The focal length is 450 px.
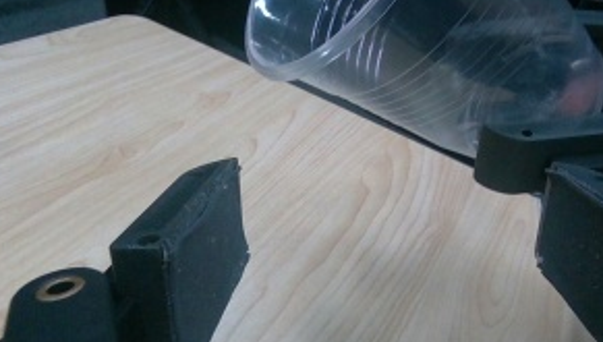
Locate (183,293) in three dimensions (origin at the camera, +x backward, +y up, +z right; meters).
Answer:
(-0.074, -0.020, -0.019)

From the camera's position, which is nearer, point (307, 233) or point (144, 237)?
point (144, 237)

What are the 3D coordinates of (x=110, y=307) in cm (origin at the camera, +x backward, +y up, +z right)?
(-6.7, -2.0, -2.7)

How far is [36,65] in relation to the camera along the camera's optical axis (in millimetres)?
425

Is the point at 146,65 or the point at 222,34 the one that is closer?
the point at 146,65

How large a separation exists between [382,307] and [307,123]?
0.665 feet

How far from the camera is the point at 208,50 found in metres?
0.505

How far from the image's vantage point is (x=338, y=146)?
403 mm

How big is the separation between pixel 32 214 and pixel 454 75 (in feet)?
0.921

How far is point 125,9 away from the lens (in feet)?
4.891

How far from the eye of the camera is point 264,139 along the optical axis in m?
0.392

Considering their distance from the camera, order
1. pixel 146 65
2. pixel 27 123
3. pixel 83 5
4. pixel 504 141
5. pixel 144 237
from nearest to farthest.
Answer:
pixel 144 237 < pixel 504 141 < pixel 27 123 < pixel 146 65 < pixel 83 5

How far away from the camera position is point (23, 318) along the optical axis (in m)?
0.065

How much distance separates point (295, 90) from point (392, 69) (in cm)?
38.1

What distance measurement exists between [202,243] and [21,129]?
13.12 inches

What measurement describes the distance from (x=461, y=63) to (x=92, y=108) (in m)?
0.357

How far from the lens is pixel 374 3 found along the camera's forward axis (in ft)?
0.256

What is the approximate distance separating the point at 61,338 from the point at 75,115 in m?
0.356

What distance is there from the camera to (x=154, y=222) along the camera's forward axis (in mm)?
78

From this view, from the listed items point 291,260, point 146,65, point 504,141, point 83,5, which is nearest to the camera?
point 504,141

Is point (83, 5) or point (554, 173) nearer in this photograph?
point (554, 173)

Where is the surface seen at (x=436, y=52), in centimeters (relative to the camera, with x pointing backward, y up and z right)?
(-9.2, 2.5, 2.8)

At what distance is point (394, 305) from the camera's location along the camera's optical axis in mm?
277
